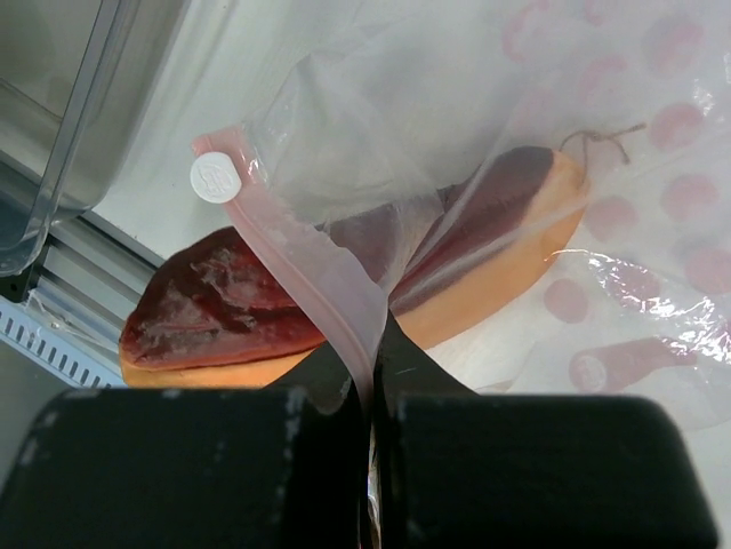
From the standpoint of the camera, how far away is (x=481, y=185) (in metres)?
0.28

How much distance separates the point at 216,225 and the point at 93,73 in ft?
0.44

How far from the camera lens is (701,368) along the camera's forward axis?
0.942ft

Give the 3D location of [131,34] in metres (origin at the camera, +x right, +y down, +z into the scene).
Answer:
(-0.141, -0.141, 0.278)

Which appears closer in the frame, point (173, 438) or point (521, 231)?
point (173, 438)

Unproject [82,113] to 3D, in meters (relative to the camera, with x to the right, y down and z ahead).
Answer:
(-0.132, -0.072, 0.215)

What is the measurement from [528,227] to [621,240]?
7.1cm

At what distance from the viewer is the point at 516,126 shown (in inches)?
11.23

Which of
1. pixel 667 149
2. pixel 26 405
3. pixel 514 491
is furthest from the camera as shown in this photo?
pixel 26 405

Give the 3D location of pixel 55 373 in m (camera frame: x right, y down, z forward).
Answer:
(-0.263, 0.093, 0.384)

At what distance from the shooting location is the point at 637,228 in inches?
11.01

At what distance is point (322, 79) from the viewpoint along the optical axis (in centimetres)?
28.9

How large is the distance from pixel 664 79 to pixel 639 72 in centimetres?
1.4

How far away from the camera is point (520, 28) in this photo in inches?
10.66

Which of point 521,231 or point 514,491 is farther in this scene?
point 521,231

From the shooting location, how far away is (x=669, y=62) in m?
0.25

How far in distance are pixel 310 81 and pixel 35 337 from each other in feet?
1.02

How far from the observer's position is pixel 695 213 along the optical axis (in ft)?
0.87

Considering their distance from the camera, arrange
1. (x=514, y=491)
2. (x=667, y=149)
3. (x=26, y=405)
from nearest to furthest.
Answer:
(x=514, y=491)
(x=667, y=149)
(x=26, y=405)

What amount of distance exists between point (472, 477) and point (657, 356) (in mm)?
321

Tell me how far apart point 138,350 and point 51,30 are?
0.23 meters

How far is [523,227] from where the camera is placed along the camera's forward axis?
0.868ft

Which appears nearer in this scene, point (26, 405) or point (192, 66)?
point (192, 66)
